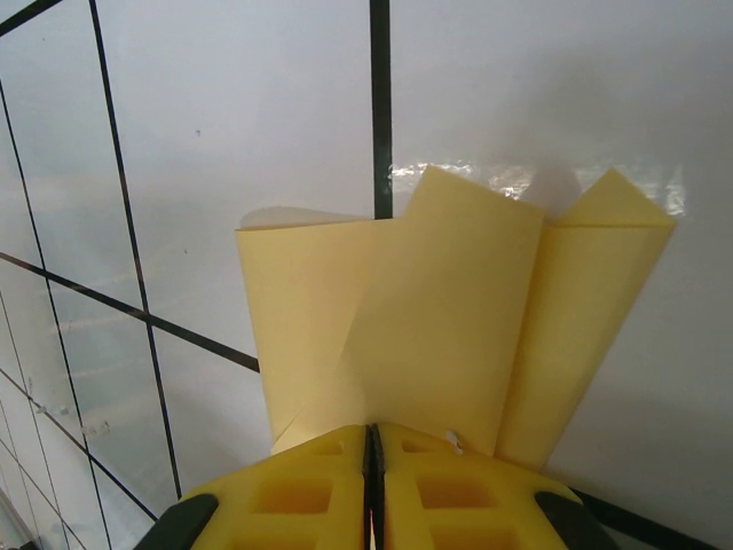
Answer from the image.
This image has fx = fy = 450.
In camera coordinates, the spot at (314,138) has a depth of 8.5 cm.
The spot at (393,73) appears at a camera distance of 7.1 cm.
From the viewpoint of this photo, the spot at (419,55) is 6.8 cm away.
